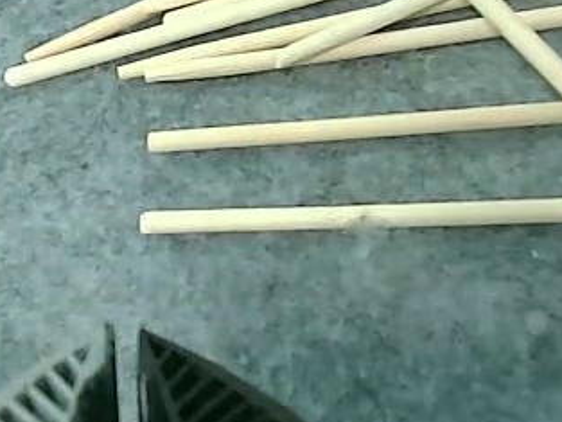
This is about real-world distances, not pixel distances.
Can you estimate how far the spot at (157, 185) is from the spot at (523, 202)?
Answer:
8.8cm.
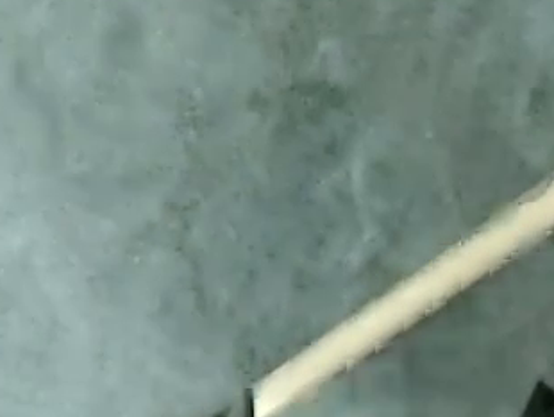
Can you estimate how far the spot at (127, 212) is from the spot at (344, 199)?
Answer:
3.6cm.
